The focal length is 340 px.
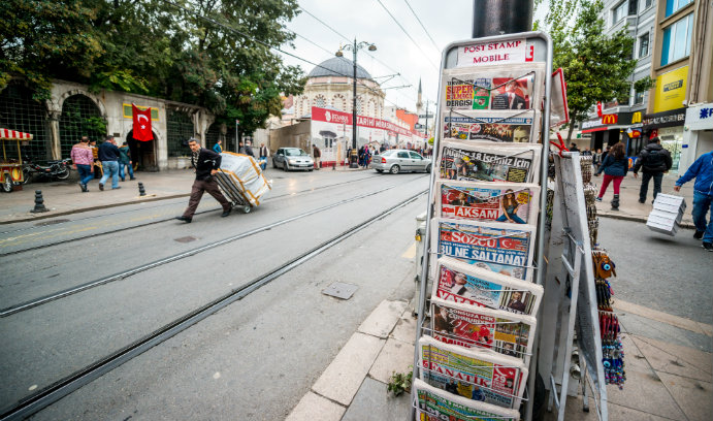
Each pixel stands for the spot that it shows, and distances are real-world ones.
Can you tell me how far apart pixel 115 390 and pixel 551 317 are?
304cm

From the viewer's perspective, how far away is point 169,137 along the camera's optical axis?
2089cm

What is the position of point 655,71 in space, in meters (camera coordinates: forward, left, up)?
(21.22, -18.74, 8.69)

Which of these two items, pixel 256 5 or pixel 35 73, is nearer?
pixel 35 73

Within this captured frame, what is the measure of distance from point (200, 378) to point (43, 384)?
1119 mm

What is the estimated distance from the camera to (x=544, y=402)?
215 cm

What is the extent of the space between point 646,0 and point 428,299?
34498mm

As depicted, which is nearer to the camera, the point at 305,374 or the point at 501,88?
the point at 501,88

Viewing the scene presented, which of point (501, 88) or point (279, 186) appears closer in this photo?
point (501, 88)

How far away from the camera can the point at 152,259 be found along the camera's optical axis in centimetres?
503

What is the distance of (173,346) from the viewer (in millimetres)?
2957

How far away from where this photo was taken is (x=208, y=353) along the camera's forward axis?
286 centimetres

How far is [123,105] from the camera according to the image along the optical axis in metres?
17.6

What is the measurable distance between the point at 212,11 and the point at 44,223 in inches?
701

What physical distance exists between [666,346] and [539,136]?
241 cm

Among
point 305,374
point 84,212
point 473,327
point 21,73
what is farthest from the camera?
point 21,73

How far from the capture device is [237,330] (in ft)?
10.5

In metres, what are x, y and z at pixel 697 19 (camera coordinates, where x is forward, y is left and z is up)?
(16.25, -16.33, 9.18)

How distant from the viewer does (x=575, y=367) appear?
2.26m

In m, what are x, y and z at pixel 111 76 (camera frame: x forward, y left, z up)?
(15.73, 11.36, 6.21)

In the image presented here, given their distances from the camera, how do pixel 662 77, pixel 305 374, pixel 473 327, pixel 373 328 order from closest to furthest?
pixel 473 327, pixel 305 374, pixel 373 328, pixel 662 77

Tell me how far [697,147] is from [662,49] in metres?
7.65

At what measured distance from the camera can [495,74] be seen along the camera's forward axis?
6.46 feet
